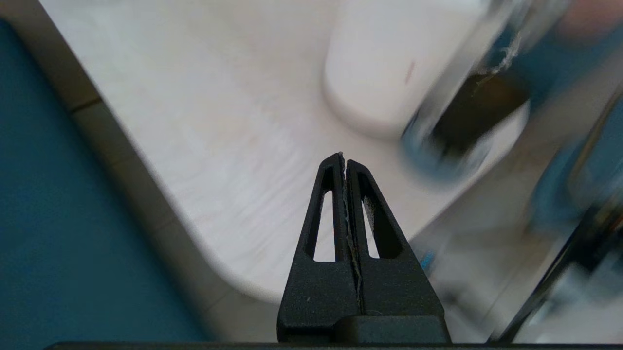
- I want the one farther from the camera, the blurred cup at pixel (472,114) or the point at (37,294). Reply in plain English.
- The point at (37,294) is deeper.
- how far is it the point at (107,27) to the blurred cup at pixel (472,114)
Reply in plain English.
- Close to 23.2 inches.
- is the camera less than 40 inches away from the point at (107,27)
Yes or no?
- yes
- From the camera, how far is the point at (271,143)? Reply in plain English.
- 18.4 inches, roughly.
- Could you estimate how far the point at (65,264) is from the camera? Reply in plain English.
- The point at (65,264) sits about 24.6 inches away.
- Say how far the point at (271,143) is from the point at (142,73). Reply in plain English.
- Best guess: 9.2 inches.
